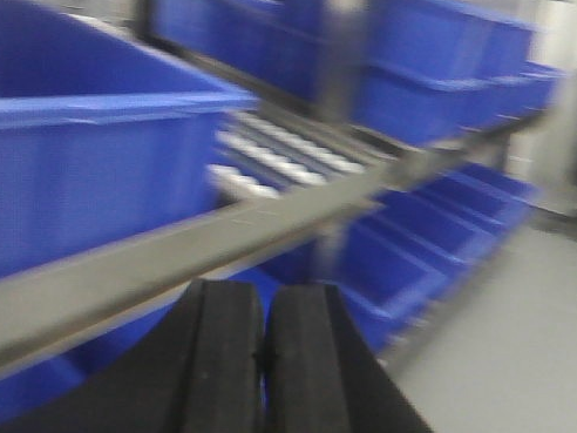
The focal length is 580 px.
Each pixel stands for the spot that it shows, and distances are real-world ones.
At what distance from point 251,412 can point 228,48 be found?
134.2 centimetres

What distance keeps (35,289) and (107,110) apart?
0.550ft

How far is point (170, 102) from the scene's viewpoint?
0.550m

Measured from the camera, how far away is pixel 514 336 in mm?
2252

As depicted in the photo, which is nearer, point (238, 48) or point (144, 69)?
point (144, 69)

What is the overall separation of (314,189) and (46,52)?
17.68 inches

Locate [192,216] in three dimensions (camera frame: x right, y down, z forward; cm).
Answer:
(-11.0, 0.0, 66.8)

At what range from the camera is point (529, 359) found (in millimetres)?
2137

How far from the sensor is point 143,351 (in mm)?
91

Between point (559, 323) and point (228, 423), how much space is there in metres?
2.703

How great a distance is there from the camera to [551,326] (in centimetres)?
246.0

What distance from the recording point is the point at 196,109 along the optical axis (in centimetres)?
58.4

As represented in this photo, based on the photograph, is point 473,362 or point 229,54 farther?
point 473,362

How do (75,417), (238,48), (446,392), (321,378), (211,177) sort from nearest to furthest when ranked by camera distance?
(75,417) < (321,378) < (211,177) < (238,48) < (446,392)

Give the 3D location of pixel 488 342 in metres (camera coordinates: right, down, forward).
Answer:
(0.708, 0.444, 2.161)

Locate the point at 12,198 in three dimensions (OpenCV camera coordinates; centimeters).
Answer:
(-22.0, -1.4, 45.4)

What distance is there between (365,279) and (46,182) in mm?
1459

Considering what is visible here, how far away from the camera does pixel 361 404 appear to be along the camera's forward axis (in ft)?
0.275

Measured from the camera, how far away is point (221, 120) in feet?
2.073

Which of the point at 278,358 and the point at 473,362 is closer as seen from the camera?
the point at 278,358

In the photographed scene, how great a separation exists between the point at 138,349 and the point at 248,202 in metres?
0.666

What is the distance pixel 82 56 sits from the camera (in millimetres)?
723

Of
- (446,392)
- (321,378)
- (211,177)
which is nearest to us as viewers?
(321,378)
